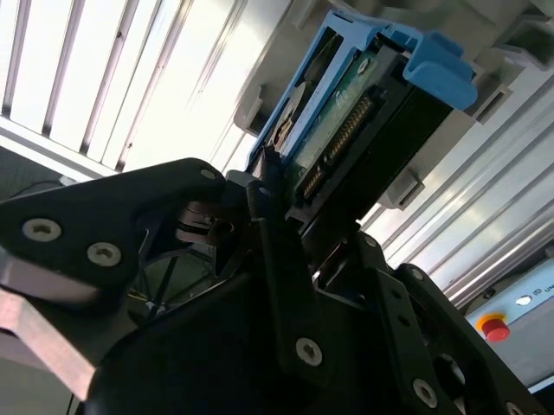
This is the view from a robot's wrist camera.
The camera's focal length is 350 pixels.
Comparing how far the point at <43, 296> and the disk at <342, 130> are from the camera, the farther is the disk at <342, 130>.
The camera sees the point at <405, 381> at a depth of 6.9cm.
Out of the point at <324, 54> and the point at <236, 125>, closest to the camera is the point at <324, 54>.
